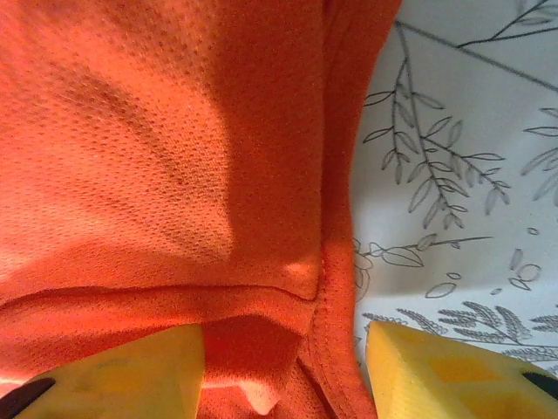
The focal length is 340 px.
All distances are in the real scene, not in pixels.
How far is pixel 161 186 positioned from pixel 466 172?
0.237 feet

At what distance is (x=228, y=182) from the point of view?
7.8 cm

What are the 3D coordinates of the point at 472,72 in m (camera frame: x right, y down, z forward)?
(0.040, -0.029, 0.071)

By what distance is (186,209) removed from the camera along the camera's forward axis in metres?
0.080

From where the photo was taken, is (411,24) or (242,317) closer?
(411,24)

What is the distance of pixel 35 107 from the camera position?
67mm

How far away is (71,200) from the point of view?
0.078 metres

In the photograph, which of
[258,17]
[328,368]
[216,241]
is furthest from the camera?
[328,368]

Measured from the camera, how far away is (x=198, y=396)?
88mm

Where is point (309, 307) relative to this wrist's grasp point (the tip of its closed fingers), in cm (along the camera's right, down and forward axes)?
(0.7, -0.7, 0.6)

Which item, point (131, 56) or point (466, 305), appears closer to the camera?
point (131, 56)

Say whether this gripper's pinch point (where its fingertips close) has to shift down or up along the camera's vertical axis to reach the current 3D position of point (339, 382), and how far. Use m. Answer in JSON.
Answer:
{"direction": "down", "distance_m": 0.024}

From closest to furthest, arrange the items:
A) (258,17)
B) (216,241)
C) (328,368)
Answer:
(258,17)
(216,241)
(328,368)

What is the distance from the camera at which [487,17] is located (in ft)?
0.218

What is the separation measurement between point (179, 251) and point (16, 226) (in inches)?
1.56

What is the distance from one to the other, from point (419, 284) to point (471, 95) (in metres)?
0.053

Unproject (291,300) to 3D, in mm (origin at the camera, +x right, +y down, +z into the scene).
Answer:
(3, 26, 98)

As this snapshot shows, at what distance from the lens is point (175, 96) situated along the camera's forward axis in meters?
0.068

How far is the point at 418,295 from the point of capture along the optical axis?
101 mm

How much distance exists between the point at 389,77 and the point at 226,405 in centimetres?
12.0

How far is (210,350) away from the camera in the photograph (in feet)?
0.324

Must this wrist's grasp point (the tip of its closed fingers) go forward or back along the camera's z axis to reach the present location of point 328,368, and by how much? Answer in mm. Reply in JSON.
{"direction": "forward", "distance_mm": 19}

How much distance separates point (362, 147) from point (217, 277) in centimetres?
5.2

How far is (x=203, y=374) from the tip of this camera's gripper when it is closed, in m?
0.025

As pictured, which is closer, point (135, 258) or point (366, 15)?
point (366, 15)

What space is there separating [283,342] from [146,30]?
0.282 feet

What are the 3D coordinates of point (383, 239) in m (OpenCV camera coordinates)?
(0.028, 0.008, 0.093)
